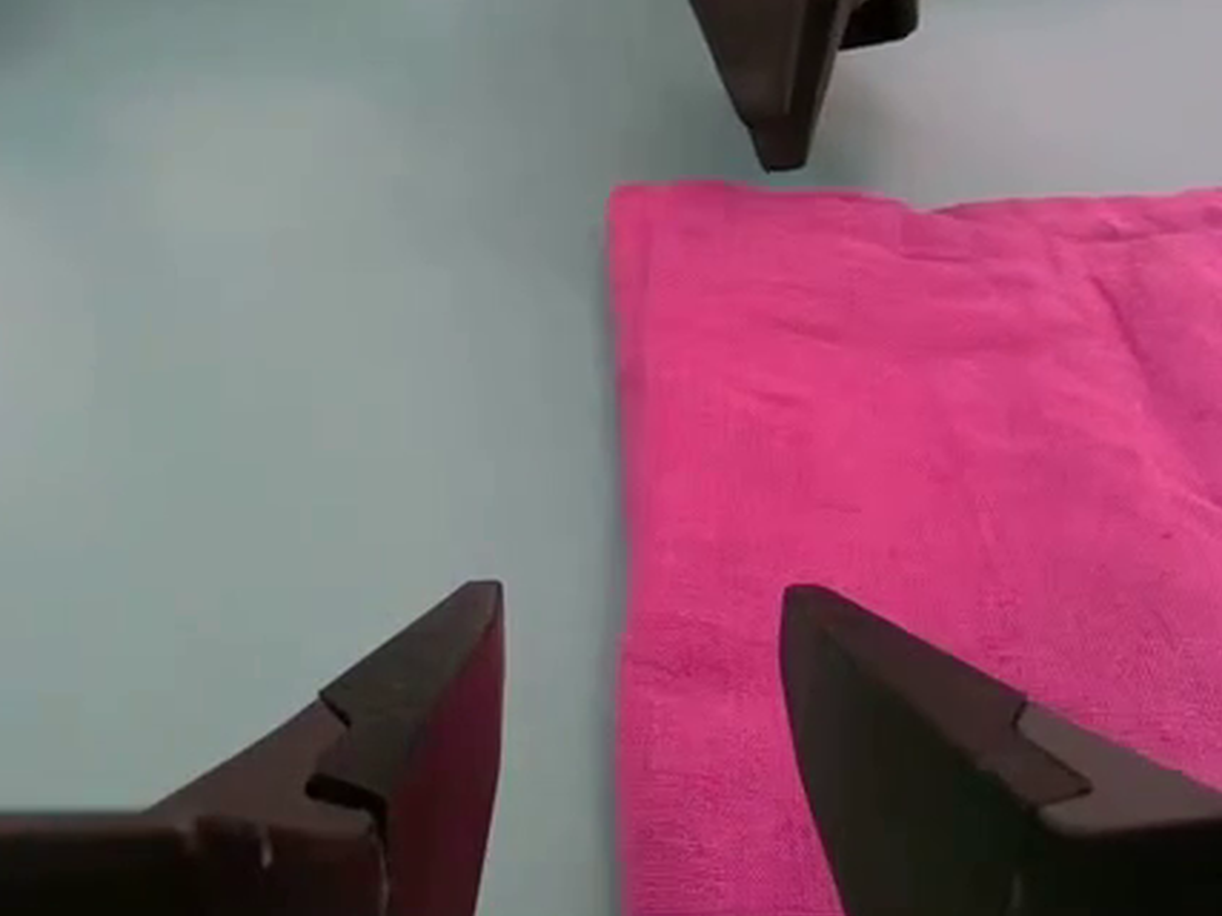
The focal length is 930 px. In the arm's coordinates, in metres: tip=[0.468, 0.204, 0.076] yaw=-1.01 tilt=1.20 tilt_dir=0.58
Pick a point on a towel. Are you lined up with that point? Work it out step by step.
Towel: pixel (771, 490)
Going straight down, the gripper lands at: (638, 838)
Offset right in the picture ~ 0.034 m
Offset up in the picture ~ 0.075 m
Picture right, in the arm's axes = (cos(yaw), sin(yaw)) = (cos(-1.01), sin(-1.01)) = (0.532, -0.847)
Picture up, in the arm's axes = (-sin(yaw), cos(yaw)) = (0.847, 0.532)
Move = offset right * picture right + offset up * picture up = 0.034 * (0.532, -0.847) + 0.075 * (0.847, 0.532) = (0.082, 0.011) m
New position = tip + move = (0.468, 0.204) + (0.082, 0.011) = (0.550, 0.215) m
Length of the move = sqrt(0.082**2 + 0.011**2) = 0.083 m
Lined up (within 0.02 m)? 0.083 >= 0.02, so no
